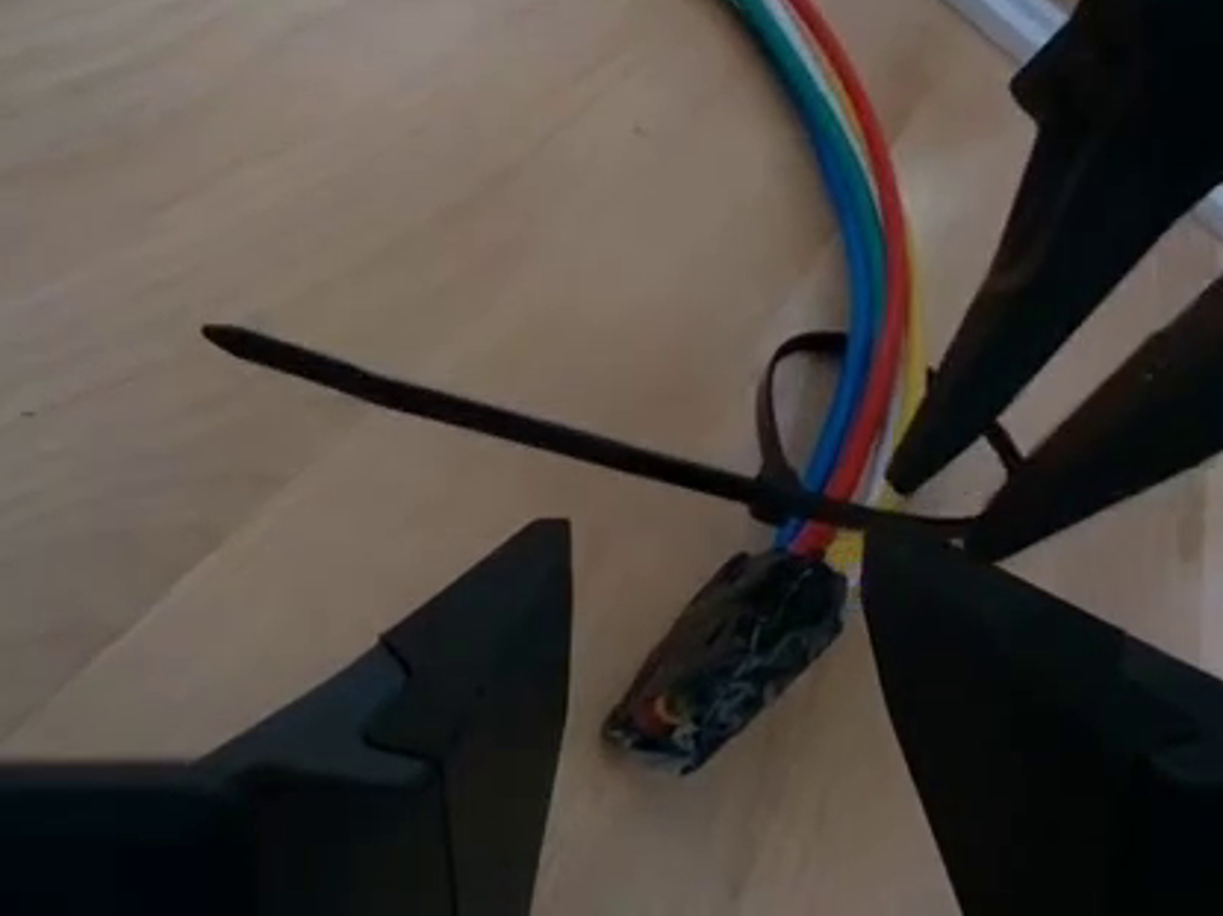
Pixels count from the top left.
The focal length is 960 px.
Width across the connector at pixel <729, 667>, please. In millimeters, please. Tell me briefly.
19 mm or so.
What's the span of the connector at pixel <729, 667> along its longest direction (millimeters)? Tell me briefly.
That's around 42 mm.
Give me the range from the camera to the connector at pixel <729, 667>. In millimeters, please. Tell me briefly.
I'd estimate 134 mm.
